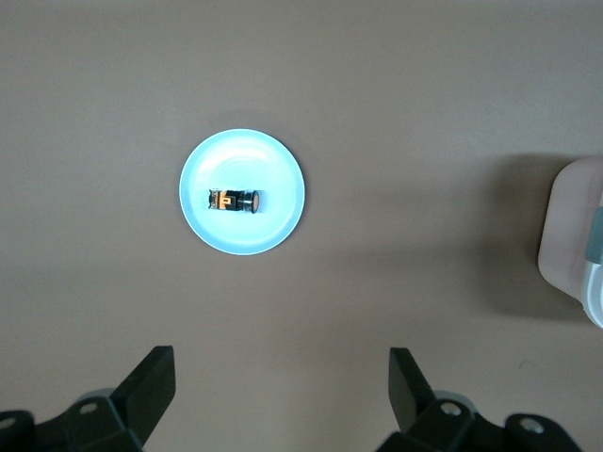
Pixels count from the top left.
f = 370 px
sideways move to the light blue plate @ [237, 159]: Left 89 mm
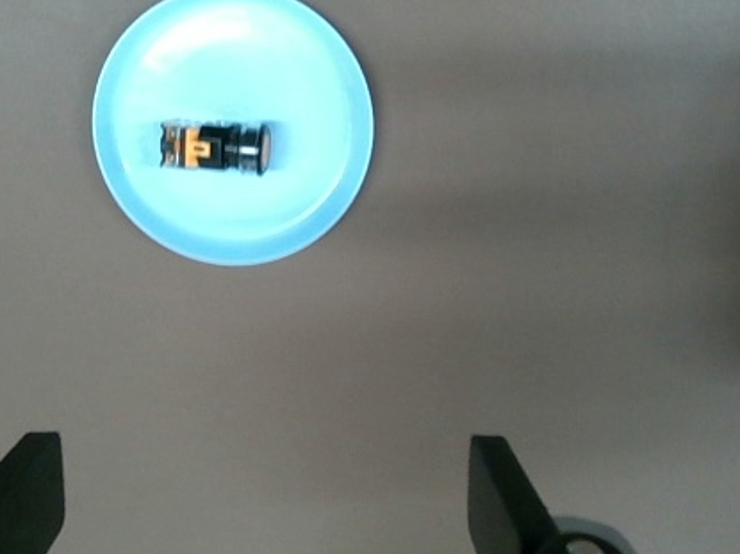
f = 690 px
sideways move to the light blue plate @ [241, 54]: Left 35 mm
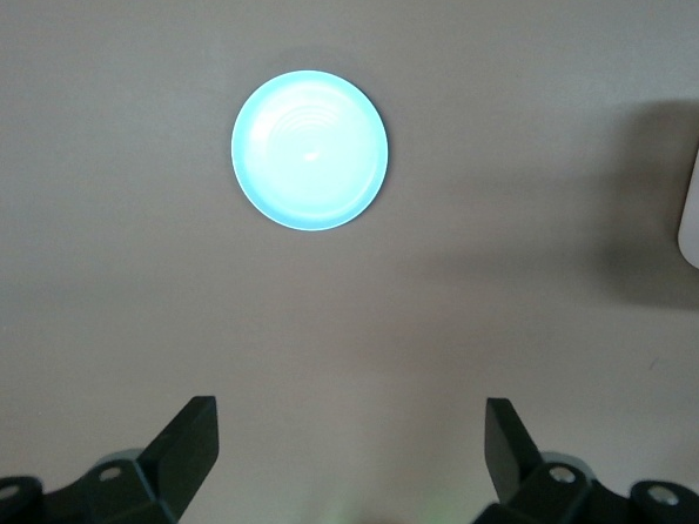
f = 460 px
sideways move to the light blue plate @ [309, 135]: Left 74 mm
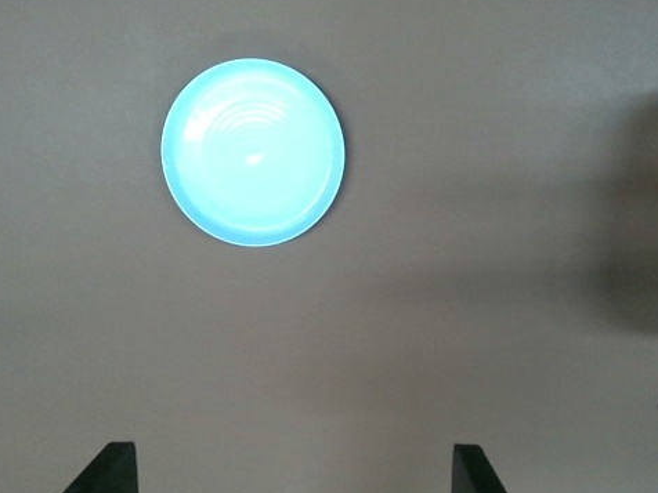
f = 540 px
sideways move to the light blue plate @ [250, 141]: Left 69 mm
